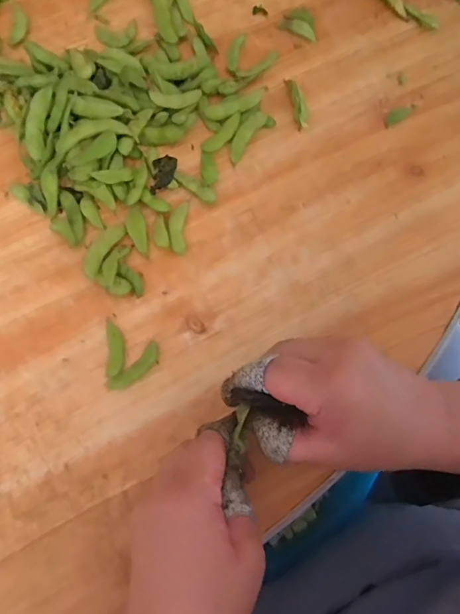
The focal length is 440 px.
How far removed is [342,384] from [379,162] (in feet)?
0.790

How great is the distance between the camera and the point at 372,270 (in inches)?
14.47

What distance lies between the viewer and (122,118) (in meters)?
0.378

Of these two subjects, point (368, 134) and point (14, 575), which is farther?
point (368, 134)

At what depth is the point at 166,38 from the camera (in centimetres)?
41.4

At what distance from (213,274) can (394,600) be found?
25.7 cm

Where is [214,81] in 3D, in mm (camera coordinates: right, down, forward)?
(-14, -201, 396)

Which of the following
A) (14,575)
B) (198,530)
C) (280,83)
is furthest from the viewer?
(280,83)

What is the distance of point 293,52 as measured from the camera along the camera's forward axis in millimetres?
421

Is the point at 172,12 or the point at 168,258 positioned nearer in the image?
the point at 168,258

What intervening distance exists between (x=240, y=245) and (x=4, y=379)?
211mm

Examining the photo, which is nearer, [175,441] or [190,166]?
[175,441]

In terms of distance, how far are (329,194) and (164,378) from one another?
0.210 metres

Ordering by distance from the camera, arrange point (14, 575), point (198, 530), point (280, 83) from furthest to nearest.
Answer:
point (280, 83) > point (14, 575) > point (198, 530)

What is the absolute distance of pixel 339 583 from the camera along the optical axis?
34.9cm

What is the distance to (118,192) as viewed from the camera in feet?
1.217

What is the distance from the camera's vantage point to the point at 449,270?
1.215 ft

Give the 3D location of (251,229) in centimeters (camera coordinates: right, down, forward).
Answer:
(1.8, -6.5, 37.3)

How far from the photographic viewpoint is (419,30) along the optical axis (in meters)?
0.437

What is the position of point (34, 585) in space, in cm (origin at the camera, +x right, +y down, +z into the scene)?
(-13.2, 18.7, 29.9)

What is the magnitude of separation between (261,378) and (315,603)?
0.211 metres

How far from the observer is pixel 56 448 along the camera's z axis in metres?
0.324

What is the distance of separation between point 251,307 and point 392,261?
12.6cm
